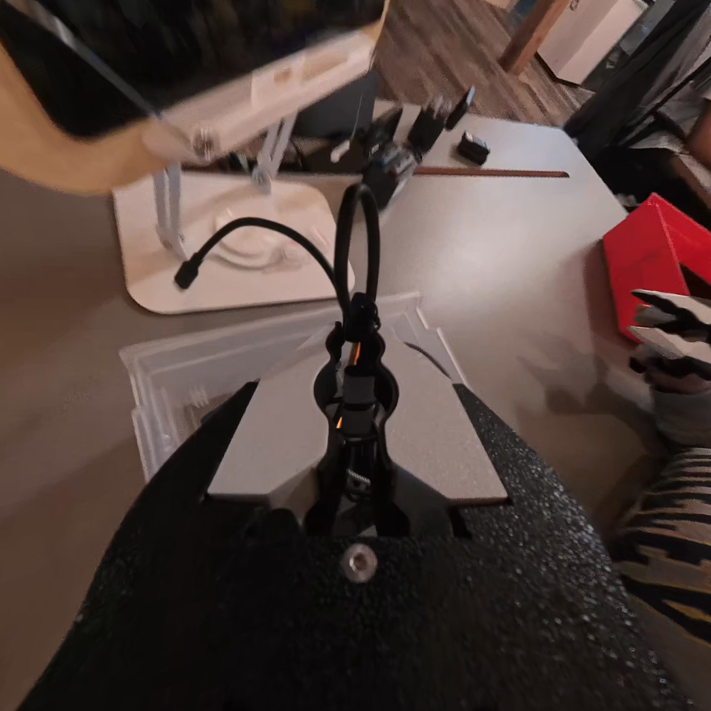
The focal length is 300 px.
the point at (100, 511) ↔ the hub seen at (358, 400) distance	21.2 centimeters.
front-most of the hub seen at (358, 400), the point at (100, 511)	The hub seen at (358, 400).
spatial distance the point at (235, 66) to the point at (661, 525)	52.4 centimeters.
